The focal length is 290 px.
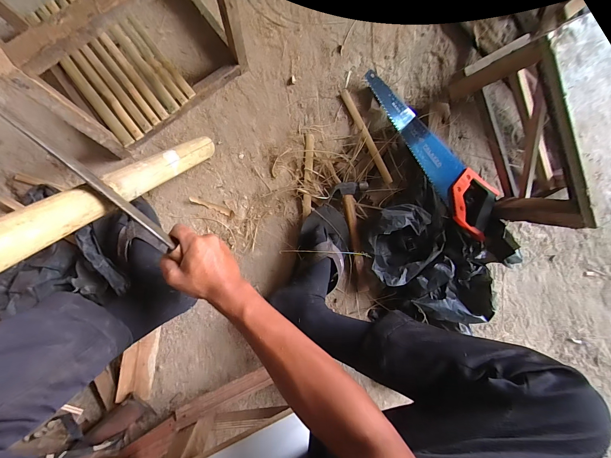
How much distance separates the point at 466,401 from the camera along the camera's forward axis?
0.377m

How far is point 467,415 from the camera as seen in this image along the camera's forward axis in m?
0.370

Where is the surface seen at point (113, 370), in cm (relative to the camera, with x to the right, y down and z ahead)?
(-38.8, 28.7, 58.2)

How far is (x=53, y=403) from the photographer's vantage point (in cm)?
33.5

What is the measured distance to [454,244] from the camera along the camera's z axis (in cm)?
60.9

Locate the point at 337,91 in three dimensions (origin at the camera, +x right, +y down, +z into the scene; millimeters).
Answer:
(70, -303, 634)

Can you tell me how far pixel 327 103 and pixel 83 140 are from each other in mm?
521

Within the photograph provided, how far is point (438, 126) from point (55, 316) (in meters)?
0.764

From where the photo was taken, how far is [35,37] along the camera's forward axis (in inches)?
12.97

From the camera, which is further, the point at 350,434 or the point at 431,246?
the point at 431,246

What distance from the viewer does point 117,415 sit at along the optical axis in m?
0.559

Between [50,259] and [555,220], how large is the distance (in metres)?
0.925

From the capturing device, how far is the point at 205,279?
0.386 m

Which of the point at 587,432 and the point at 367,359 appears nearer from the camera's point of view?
the point at 587,432

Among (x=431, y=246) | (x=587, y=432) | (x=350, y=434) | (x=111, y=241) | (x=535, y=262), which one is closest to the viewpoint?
(x=350, y=434)

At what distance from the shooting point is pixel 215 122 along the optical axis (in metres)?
0.610

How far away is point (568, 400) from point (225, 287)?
1.432ft

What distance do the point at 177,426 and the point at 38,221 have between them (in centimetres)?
43.1

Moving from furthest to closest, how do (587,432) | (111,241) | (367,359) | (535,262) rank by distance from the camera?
(535,262)
(111,241)
(367,359)
(587,432)

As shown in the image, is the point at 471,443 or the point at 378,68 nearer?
the point at 471,443

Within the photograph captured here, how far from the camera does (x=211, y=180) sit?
602 millimetres

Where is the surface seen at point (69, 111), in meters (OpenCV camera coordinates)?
(-0.339, -0.169, 0.413)

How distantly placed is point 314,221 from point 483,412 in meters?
0.409
